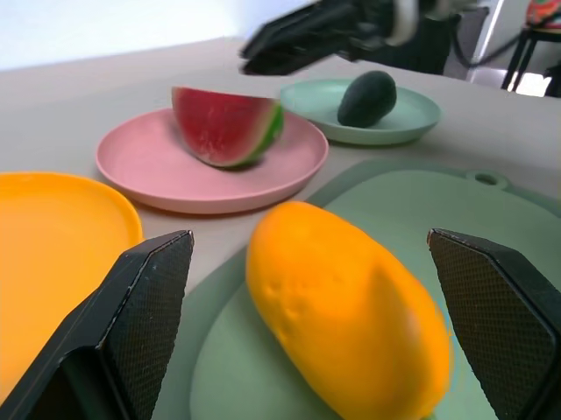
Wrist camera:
[request] What depth would a depth sensor at the camera report for the dark green avocado in cm?
[reply] 36.5
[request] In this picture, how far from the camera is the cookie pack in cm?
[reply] no cookie pack in this image
[request] What distance is pixel column 154, row 376 from the camera at in cm?
[reply] 7.1
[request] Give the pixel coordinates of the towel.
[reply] no towel in view
